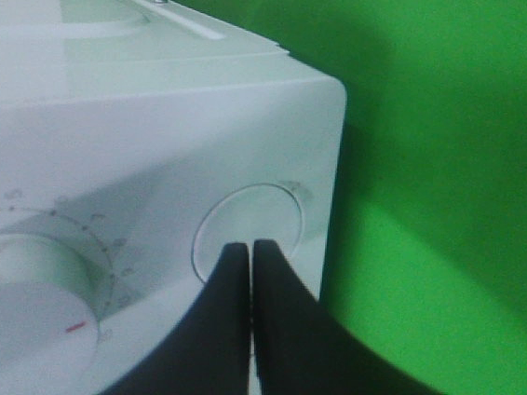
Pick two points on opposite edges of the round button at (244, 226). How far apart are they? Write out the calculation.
Actual size ≈ 3.2 cm
Edge pixels: (193, 244), (300, 207)
Apparent size = √((300 - 193)² + (244 - 207)²) = 113 px
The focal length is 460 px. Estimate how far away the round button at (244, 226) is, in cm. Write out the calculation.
Depth = focal length × actual size / apparent size = 460 × 3.2 / 113 = 13.0 cm
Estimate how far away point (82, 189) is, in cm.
10.5
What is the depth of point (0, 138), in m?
0.09
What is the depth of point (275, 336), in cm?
7.6
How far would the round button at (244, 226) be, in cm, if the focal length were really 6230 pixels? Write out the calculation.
Depth = focal length × actual size / apparent size = 6230 × 3.2 / 113 = 176.4 cm
